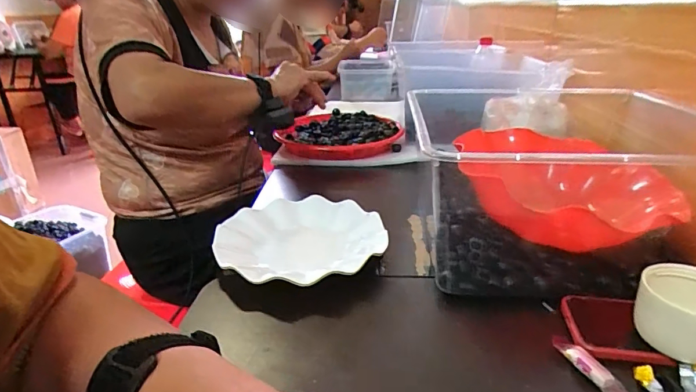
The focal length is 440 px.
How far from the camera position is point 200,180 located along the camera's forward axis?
2.603 feet

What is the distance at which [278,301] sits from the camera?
40.5 cm

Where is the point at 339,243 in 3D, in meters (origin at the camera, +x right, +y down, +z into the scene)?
(-0.010, 0.055, 0.506)

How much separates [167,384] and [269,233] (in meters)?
0.323

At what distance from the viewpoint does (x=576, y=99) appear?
0.745 metres

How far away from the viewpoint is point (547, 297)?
1.326 feet

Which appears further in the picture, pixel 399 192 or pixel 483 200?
pixel 399 192

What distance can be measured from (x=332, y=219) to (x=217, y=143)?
14.18 inches

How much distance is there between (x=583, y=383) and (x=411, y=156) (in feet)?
1.553

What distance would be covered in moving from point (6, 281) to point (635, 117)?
0.674 m

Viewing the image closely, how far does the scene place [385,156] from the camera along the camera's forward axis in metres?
0.759

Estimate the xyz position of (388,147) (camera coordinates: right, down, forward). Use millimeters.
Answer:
(70, -84, 770)

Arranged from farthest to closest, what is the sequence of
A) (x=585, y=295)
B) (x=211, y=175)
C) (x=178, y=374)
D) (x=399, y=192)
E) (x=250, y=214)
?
(x=211, y=175) → (x=399, y=192) → (x=250, y=214) → (x=585, y=295) → (x=178, y=374)

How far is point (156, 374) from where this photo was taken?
0.213 metres

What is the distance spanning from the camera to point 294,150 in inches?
29.97

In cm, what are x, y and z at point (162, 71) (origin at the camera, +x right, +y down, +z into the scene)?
(-23.9, -16.0, 57.1)

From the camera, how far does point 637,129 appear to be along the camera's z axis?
0.589m

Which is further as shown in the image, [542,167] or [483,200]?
[542,167]

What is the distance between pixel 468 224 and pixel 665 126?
317mm

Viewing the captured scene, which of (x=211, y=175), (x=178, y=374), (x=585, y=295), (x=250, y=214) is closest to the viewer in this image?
(x=178, y=374)

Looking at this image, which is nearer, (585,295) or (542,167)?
(585,295)

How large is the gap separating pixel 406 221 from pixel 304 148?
26.7 cm

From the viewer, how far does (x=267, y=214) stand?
555mm
